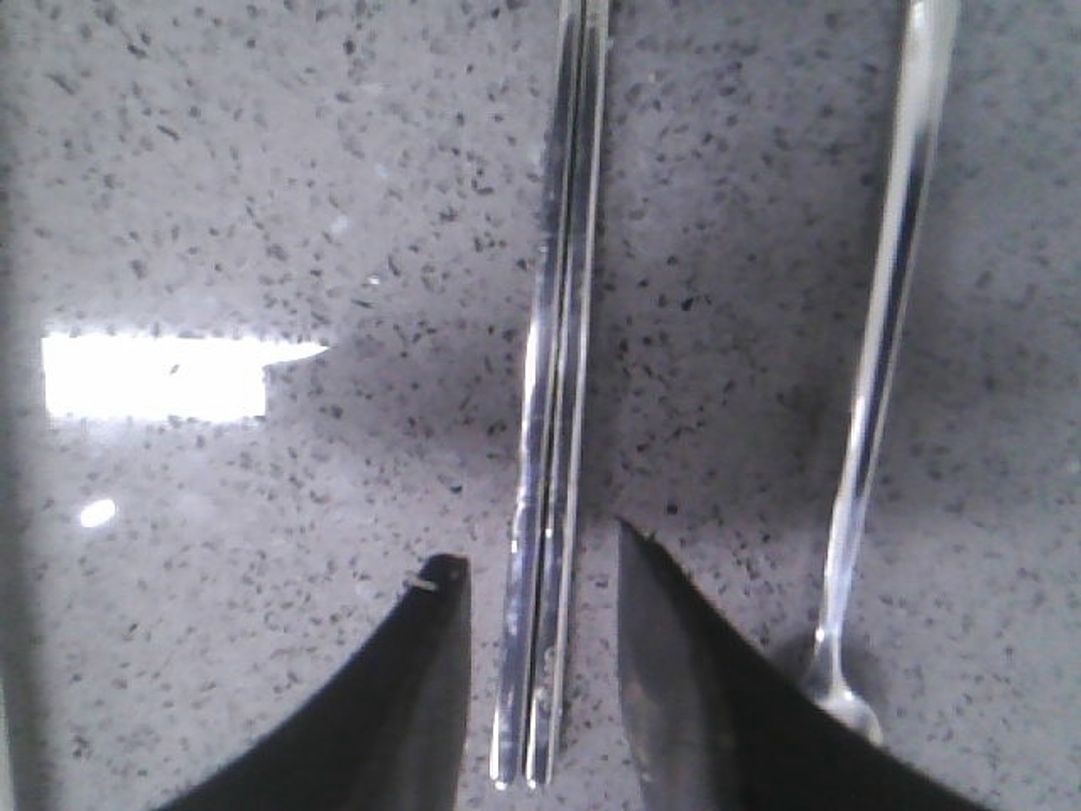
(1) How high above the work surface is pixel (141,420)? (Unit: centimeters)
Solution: 0.0 cm
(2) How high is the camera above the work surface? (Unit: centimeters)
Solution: 15.5 cm
